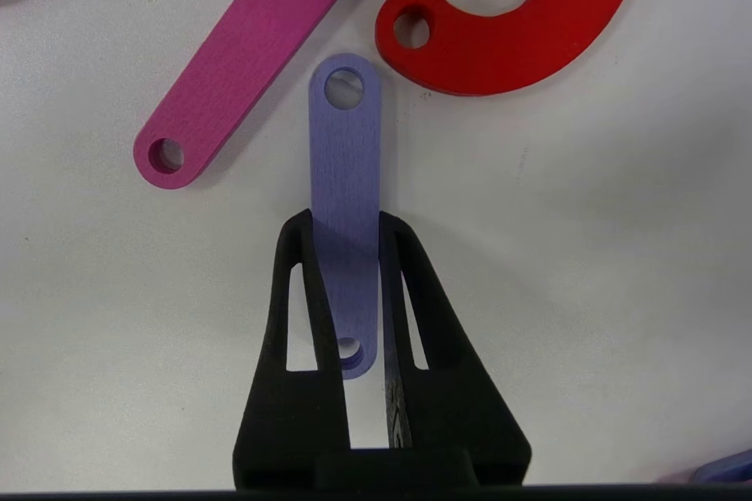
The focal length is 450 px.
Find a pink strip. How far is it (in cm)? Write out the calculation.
Position in the image: (265, 26)
Opposite edges: (196, 52), (256, 99)
Size in the image = √((256 − 196)² + (99 − 52)²) = 76 px
Actual size ≈ 1.8 cm
Distance from the camera = focal length × actual size / size in the image = 450 × 1.8 / 76 = 10.7 cm
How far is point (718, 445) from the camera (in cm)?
15.1
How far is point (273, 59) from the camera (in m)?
0.111
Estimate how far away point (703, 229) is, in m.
0.131
